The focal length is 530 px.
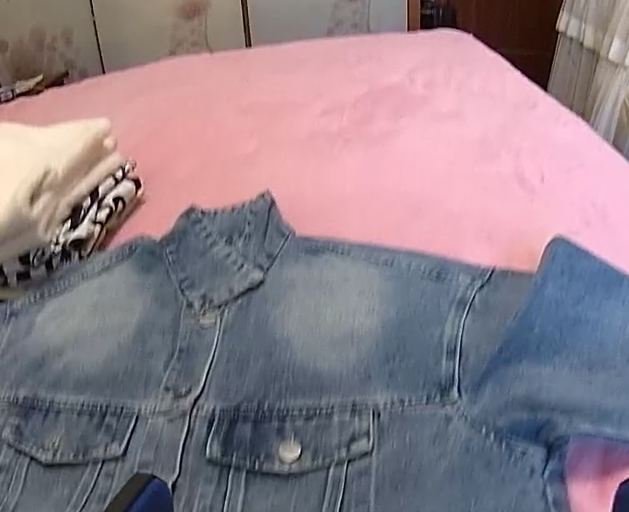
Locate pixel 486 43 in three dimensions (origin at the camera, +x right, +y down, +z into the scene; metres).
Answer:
(0.920, -1.229, 2.677)

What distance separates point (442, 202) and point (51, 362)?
0.461 metres

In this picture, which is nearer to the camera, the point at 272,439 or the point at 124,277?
the point at 272,439

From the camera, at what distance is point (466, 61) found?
1161 mm

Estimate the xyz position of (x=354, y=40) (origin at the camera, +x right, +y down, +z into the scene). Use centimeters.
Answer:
(10.2, -65.0, 147.7)

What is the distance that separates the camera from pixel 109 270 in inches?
22.17

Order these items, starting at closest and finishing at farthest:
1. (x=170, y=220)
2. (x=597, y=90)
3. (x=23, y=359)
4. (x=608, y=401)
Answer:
1. (x=608, y=401)
2. (x=23, y=359)
3. (x=170, y=220)
4. (x=597, y=90)

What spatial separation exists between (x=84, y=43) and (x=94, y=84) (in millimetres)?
863

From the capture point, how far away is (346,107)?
3.096ft

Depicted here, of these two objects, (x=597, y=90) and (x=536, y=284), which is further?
(x=597, y=90)

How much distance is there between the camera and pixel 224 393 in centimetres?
40.4

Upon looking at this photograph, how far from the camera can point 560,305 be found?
1.277ft

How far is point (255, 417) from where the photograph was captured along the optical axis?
14.92 inches

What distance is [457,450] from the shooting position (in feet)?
1.073

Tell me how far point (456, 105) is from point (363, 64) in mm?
404

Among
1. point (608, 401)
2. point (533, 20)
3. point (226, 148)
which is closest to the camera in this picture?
point (608, 401)

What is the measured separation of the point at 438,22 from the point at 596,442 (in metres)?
2.230

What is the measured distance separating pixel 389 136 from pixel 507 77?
0.422 m

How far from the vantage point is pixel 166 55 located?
2176mm

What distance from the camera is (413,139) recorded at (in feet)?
2.526

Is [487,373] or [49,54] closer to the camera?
[487,373]

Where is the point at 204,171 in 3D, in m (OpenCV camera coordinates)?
(-0.170, -0.130, 0.780)

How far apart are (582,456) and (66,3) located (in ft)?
8.342
